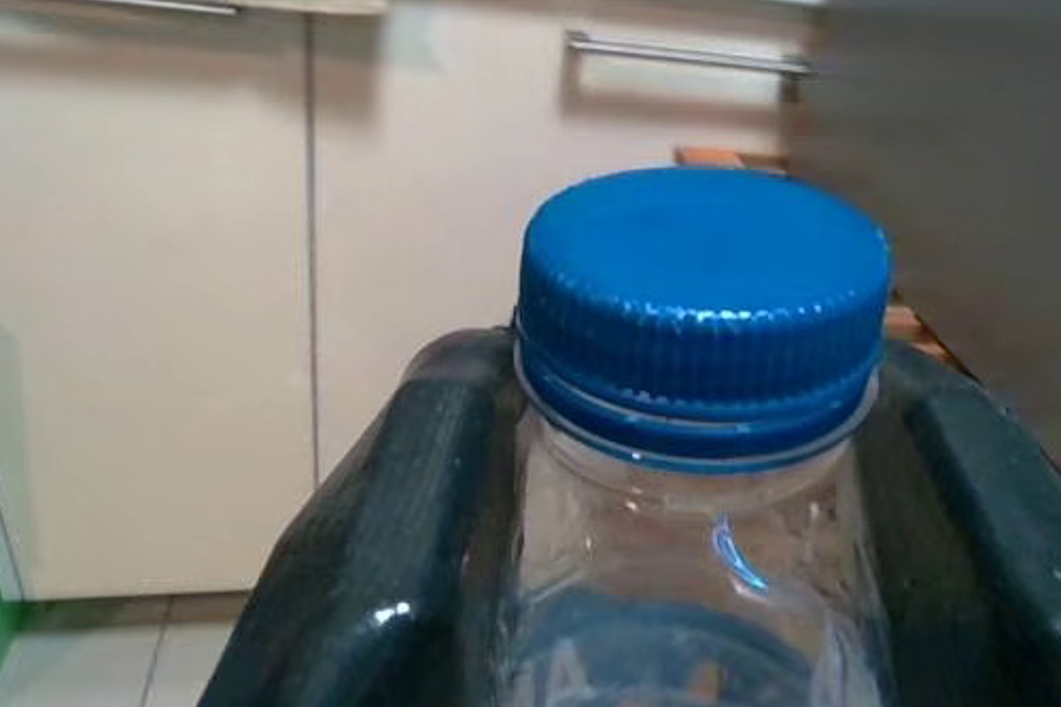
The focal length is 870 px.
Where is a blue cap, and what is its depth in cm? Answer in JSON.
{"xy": [705, 304], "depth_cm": 6.3}
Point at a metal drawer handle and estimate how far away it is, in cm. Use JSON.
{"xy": [590, 47], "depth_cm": 64.8}
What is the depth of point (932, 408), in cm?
7.2
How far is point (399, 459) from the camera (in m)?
0.067
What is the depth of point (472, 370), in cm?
7.8
